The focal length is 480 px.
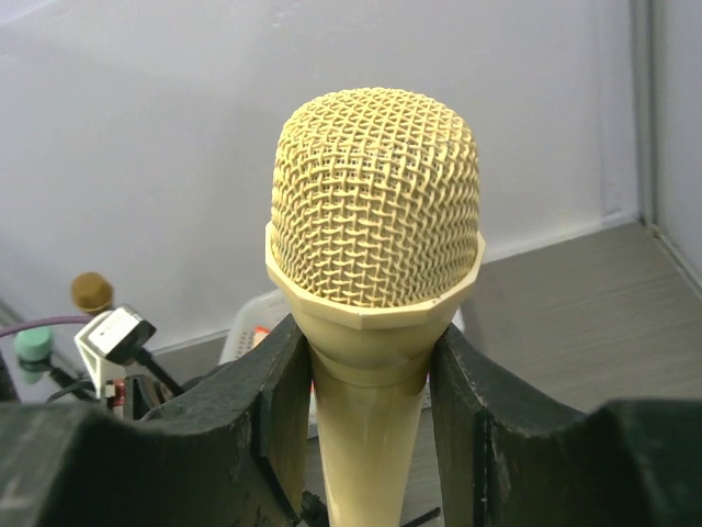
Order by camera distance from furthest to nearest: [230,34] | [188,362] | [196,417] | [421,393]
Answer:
[188,362], [230,34], [421,393], [196,417]

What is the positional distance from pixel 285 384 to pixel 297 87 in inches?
25.54

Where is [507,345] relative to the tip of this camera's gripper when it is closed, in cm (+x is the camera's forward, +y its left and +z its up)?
(50.0, -21.2, -9.4)

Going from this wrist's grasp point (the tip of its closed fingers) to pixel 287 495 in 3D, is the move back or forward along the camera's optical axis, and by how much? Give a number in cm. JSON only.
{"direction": "back", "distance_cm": 4.8}

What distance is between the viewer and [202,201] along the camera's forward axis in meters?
0.806

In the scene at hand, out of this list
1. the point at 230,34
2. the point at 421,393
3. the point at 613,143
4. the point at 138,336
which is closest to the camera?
the point at 421,393

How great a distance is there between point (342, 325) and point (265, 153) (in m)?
0.693

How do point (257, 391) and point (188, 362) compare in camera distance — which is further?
point (188, 362)

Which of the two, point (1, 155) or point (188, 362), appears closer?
point (1, 155)

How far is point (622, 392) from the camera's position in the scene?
1.732 feet

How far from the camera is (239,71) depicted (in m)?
0.677

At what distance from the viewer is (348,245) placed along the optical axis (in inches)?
3.34

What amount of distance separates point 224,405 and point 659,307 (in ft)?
2.198

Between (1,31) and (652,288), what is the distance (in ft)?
3.097

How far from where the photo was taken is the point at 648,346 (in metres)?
0.559

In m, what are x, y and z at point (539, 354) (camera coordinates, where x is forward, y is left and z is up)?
(0.617, -0.252, -0.121)

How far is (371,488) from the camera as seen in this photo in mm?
148

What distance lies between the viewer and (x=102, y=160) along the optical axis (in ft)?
2.534

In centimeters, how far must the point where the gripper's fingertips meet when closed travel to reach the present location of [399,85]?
59.3

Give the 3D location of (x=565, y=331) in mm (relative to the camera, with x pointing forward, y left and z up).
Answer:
(626, -293, -92)

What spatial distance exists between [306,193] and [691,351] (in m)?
0.617

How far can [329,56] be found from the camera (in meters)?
0.656

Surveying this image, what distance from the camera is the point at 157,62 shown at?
0.675 meters

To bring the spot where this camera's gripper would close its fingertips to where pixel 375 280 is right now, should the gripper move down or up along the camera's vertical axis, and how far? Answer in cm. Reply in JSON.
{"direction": "up", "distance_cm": 1.7}

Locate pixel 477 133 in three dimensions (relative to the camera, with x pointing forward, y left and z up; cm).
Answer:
(70.5, -19.2, 19.6)

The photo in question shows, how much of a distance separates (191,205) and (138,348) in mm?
455

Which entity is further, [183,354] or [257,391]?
[183,354]
